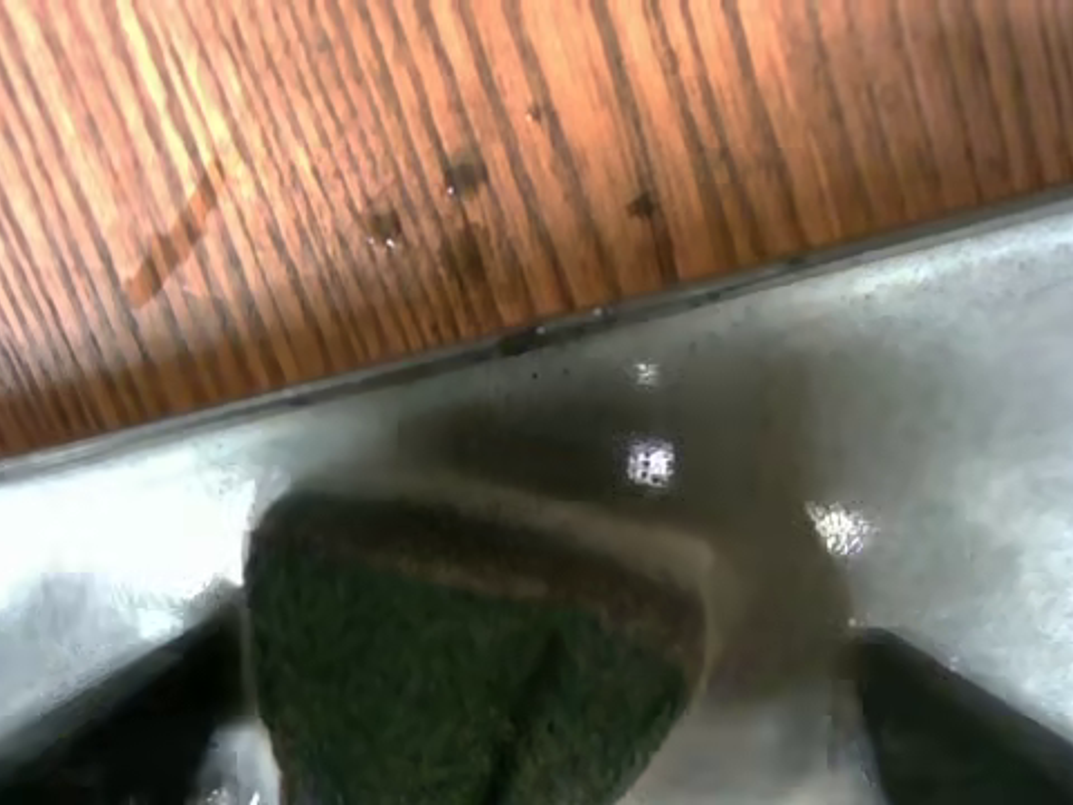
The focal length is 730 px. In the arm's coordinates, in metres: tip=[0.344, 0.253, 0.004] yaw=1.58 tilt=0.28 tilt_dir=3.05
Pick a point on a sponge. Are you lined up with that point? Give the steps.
Sponge: pixel (466, 658)
Spot straight below the gripper: (535, 661)
Offset right in the image ≈ -0.009 m
Offset up in the image ≈ 0.006 m
Image right, in the arm's axes = (cos(yaw), sin(yaw)) = (cos(1.58), sin(1.58)) = (-0.009, 1.000)
Image up, in the arm's axes = (-sin(yaw), cos(yaw)) = (-1.000, -0.009)
Move = offset right × image right + offset up × image up = -0.009 × (-0.009, 1.000) + 0.006 × (-1.000, -0.009) = (-0.006, -0.009) m
Goal = tip + move = (0.344, 0.253) + (-0.006, -0.009) = (0.338, 0.244) m
Length of the move = √((-0.006)² + (-0.009)²) = 0.011 m
Lined up (within 0.02 m)? 0.011 < 0.02, so yes
